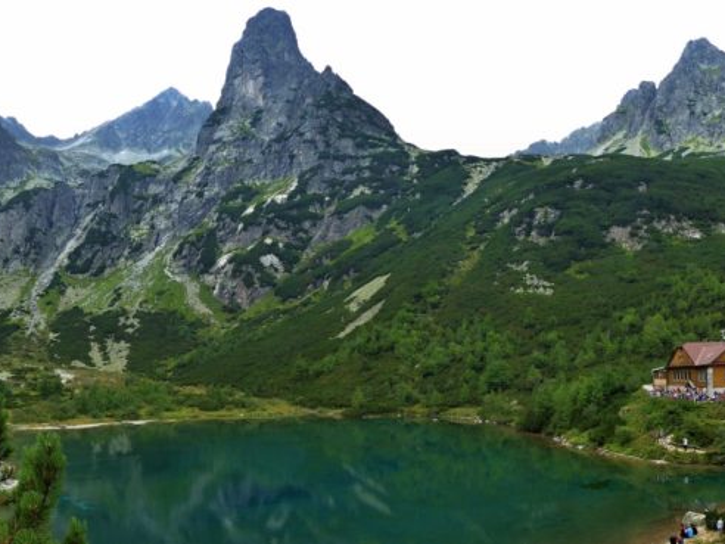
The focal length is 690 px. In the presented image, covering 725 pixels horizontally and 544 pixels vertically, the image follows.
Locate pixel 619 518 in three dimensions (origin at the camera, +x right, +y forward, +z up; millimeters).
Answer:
(20326, 56697, -19563)

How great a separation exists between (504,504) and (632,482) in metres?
13.8

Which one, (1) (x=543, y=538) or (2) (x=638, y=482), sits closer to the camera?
(1) (x=543, y=538)

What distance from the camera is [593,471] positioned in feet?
260

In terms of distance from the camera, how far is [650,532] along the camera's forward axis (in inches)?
2030

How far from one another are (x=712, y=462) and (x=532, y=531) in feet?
110

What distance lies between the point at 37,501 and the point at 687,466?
263ft

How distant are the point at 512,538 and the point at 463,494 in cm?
1991

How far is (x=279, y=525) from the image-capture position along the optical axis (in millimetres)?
63583

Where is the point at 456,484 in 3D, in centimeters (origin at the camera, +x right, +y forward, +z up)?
(1046, 7939, -2401)

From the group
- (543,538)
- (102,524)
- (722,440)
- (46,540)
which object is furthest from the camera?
(722,440)

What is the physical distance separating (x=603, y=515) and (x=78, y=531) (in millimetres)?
54726

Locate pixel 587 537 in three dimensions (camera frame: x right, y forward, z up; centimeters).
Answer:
(1625, 5174, -1930)

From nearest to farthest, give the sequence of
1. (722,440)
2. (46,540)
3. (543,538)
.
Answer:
1. (46,540)
2. (543,538)
3. (722,440)

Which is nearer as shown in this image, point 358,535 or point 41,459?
point 41,459

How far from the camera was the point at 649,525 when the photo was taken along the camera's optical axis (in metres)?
53.7

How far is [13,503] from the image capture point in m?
11.5

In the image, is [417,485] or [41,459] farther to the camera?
[417,485]

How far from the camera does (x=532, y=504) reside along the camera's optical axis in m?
65.4

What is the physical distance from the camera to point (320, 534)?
59925mm

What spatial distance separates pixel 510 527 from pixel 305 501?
23.8m

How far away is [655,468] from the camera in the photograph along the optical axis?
78164 mm

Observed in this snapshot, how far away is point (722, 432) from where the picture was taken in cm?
7811
